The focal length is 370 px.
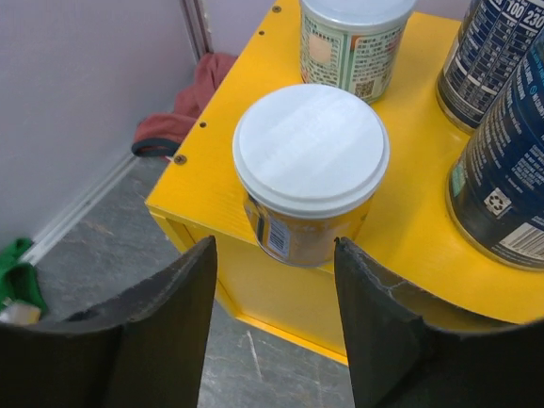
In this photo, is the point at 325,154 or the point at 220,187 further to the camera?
the point at 220,187

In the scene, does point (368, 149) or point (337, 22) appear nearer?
point (368, 149)

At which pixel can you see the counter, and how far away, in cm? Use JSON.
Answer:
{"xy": [214, 155], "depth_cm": 24.2}

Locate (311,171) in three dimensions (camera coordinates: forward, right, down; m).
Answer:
(0.144, 0.015, -0.013)

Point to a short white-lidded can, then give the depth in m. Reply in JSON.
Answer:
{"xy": [310, 169], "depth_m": 0.144}

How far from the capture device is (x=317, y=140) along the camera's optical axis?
5.89 inches

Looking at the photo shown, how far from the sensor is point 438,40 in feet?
0.93

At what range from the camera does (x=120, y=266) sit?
0.58m

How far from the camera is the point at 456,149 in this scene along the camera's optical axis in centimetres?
23.5

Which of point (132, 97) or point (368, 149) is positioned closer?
point (368, 149)

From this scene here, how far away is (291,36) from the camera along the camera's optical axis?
29.3 cm

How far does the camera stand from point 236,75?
0.901ft

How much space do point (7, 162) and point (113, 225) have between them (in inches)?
7.02

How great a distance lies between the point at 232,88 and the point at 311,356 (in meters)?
0.38

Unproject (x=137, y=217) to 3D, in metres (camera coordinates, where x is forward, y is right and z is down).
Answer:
(0.621, -0.225, 0.022)

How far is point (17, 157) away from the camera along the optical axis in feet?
1.87

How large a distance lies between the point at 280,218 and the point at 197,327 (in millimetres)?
55

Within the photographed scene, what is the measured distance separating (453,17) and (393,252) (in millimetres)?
359

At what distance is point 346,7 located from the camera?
19.8 centimetres
